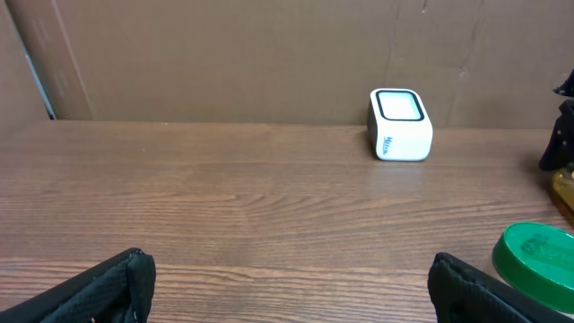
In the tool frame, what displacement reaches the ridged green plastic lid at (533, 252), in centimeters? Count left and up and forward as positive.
[-18.2, -8.1, 9.2]
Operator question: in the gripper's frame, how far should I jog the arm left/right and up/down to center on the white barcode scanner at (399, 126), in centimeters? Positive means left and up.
[-18.1, -8.2]
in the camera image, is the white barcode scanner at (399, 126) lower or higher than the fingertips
Higher
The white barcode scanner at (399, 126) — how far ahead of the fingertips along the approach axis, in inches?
14.9
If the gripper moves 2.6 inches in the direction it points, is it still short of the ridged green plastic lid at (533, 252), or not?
Yes
